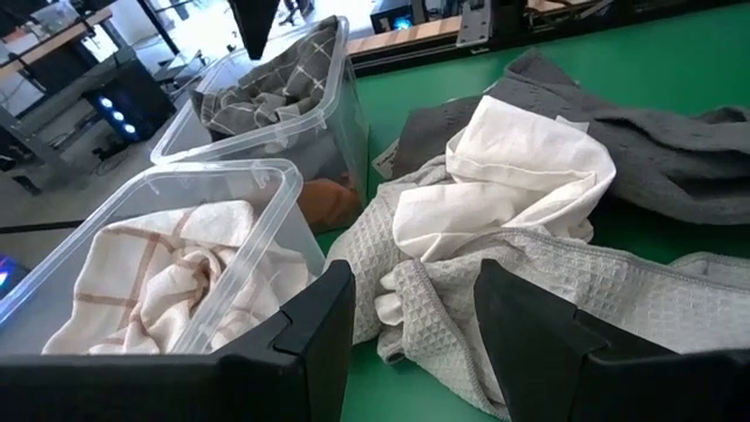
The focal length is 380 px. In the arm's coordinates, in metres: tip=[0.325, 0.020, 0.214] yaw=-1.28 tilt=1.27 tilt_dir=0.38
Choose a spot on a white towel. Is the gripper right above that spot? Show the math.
White towel: at (159, 257)
Spot straight below the gripper: below the picture
Offset right in the picture ~ -0.213 m
Offset up in the picture ~ 0.139 m
Picture right, in the arm's axes = (cos(yaw), sin(yaw)) = (cos(-1.28), sin(-1.28)) = (0.287, -0.958)
Picture up, in the arm's axes = (-sin(yaw), cos(yaw)) = (0.958, 0.287)
Move = offset right * picture right + offset up * picture up = -0.213 * (0.287, -0.958) + 0.139 * (0.958, 0.287) = (0.072, 0.244) m
Target = tip + move = (0.325, 0.020) + (0.072, 0.244) = (0.397, 0.264) m
Length of the move = sqrt(0.072**2 + 0.244**2) = 0.254 m
Lined up (within 0.02 m)? 0.254 >= 0.02, so no
